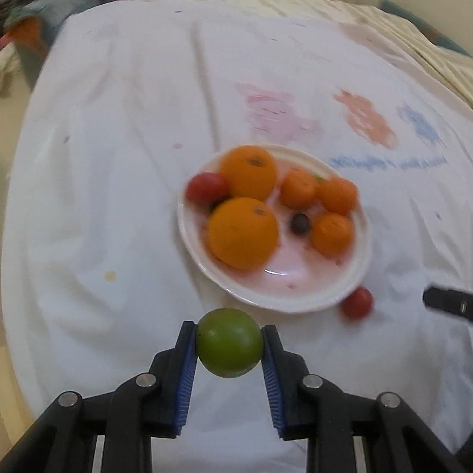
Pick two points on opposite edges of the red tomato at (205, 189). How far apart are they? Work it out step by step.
Actual size ≈ 4.0 cm
Edges: (187, 201), (223, 178)
Size in pixels = √((223 - 187)² + (201 - 178)²) = 43 px
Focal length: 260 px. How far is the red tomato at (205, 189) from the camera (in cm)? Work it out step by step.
Depth = focal length × actual size / size in pixels = 260 × 4.0 / 43 = 24.2 cm
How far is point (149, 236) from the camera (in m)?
0.231
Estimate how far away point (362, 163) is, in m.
0.309
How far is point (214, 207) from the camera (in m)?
0.251
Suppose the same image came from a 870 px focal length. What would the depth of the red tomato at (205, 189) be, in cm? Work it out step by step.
Depth = focal length × actual size / size in pixels = 870 × 4.0 / 43 = 80.9 cm
